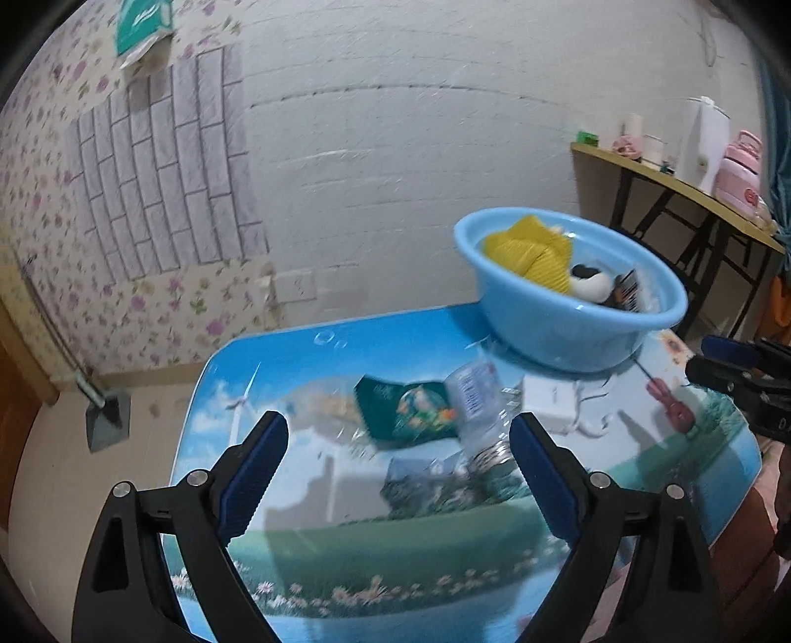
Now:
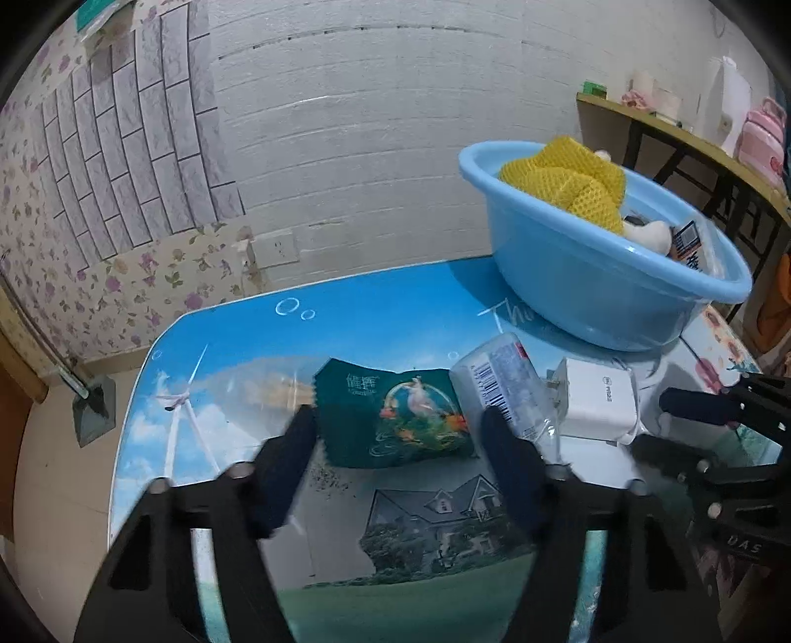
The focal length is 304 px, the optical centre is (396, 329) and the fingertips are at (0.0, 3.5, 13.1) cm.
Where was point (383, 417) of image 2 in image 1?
[398, 413]
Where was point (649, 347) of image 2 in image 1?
[599, 369]
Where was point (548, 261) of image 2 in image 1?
[512, 310]
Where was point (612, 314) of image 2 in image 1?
[565, 348]
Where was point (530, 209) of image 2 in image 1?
[497, 277]
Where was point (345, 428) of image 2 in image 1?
[375, 420]
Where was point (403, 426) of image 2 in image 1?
[411, 417]
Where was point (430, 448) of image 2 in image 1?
[429, 431]
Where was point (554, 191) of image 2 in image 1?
[517, 260]
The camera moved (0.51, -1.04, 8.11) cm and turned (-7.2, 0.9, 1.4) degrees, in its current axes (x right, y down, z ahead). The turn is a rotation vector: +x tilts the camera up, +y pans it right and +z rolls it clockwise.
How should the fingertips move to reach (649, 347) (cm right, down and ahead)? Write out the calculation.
Match in image 1: (599, 369)
Lens distortion: too large to triangulate
Depth ≈ 15.7 cm
Right of the camera ≈ 17.6 cm
Down from the camera ≈ 1.2 cm
Offset = (right, down, depth) - fingertips = (17.6, 1.2, 15.7) - (0.0, 3.5, 13.1) = (17.6, -2.3, 2.6) cm
Between the fingers? no
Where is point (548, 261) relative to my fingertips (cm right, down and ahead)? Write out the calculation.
Match in image 1: (512, 310)
Lens distortion: too large to triangulate
Depth ≈ 15.0 cm
Right of the camera ≈ 8.3 cm
Down from the camera ≈ -3.7 cm
Offset = (right, down, depth) - fingertips = (8.3, -3.7, 15.0) - (0.0, 3.5, 13.1) = (8.3, -7.2, 1.9) cm
Between the fingers? no
